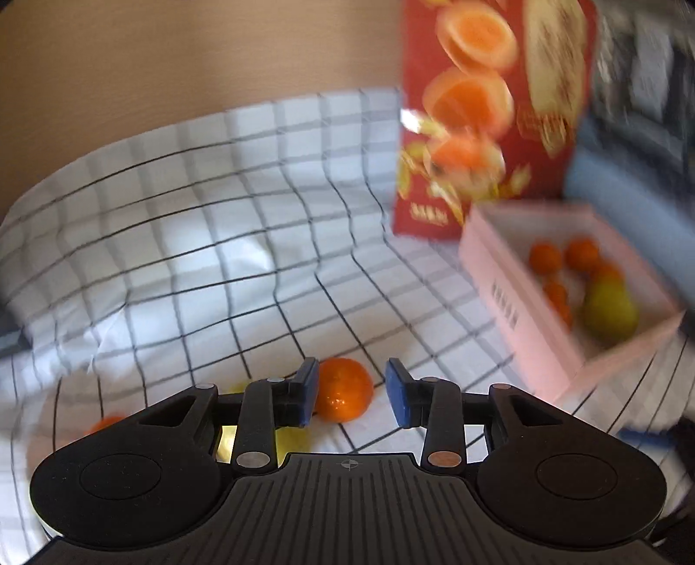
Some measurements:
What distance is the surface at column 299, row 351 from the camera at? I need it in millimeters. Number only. 266
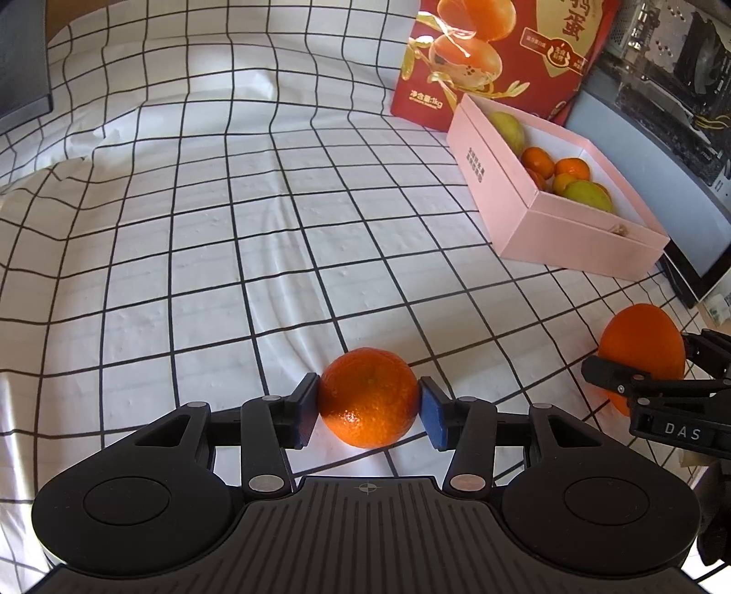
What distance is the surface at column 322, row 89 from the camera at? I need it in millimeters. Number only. 325
